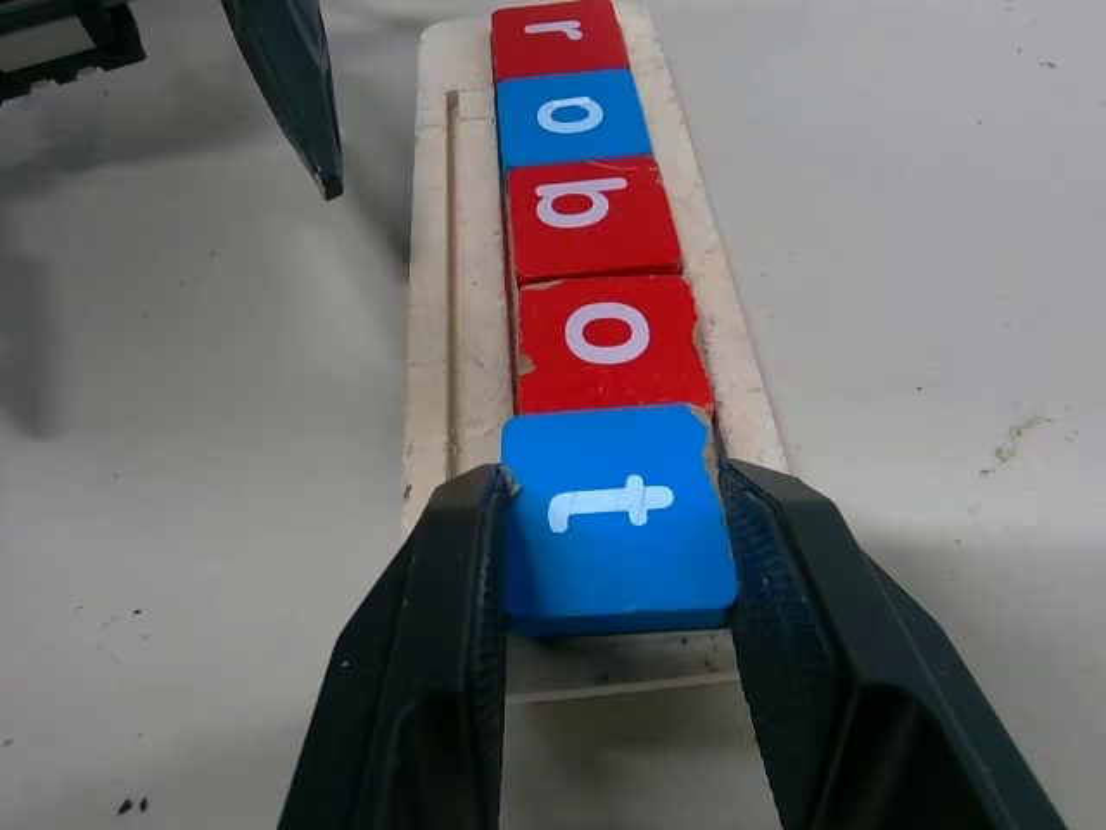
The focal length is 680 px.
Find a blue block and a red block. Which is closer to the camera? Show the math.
Blue block: pixel (616, 526), depth ≈ 9.0 cm
Red block: pixel (605, 341), depth ≈ 11.3 cm
Compare the depths: 9.0 < 11.3
Answer: blue block
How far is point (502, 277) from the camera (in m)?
0.133
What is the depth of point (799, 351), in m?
0.123
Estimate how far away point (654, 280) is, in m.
0.118
